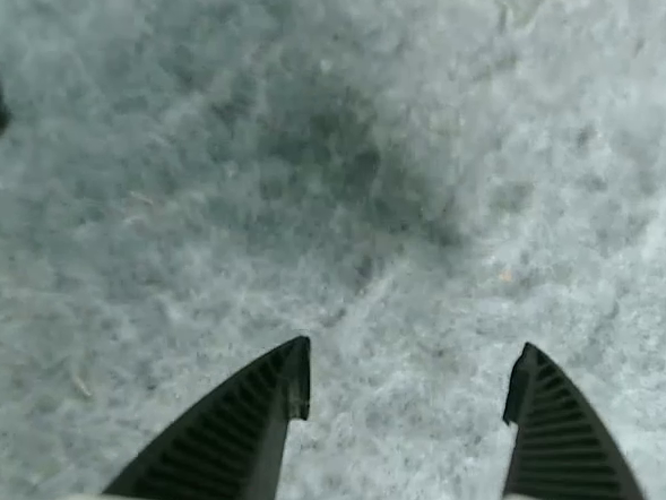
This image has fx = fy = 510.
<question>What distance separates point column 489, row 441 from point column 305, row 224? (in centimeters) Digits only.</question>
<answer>8.6</answer>
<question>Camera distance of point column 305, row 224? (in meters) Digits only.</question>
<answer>0.151</answer>
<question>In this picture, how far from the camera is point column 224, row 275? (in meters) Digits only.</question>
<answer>0.152</answer>
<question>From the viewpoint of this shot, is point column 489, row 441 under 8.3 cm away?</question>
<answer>no</answer>
